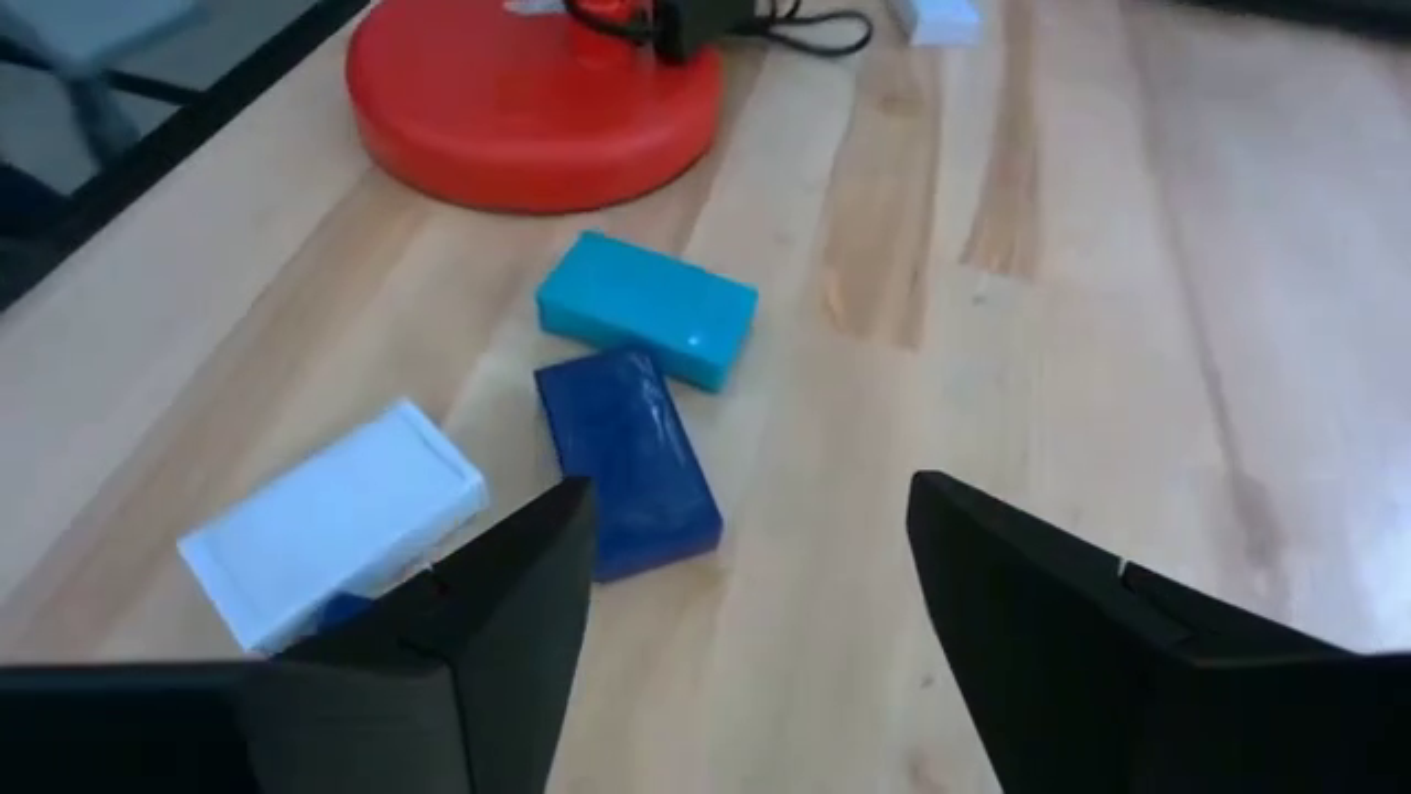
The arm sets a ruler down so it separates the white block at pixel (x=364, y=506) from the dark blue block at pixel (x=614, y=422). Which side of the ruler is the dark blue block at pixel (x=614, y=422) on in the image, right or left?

Right.

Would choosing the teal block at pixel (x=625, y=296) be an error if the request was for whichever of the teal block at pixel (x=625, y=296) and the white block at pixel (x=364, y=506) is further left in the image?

Yes.

